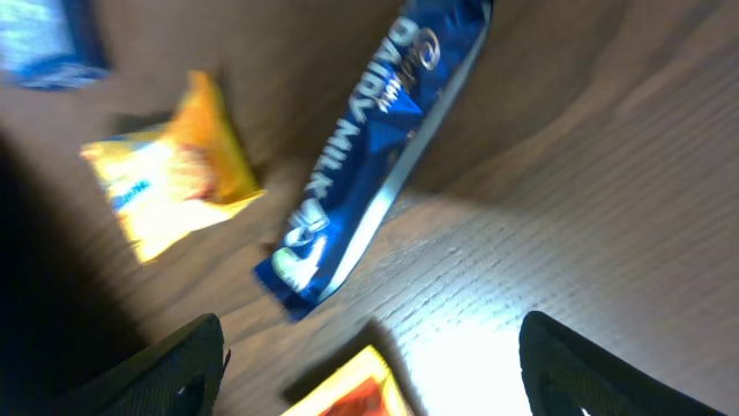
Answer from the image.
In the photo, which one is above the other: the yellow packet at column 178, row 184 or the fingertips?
The yellow packet at column 178, row 184
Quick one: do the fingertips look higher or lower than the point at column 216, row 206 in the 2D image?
Lower
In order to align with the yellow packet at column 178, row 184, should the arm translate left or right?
Left
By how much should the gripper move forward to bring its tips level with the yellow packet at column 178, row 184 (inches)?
2.7 inches
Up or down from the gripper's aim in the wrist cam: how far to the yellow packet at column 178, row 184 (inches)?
0.6 inches up
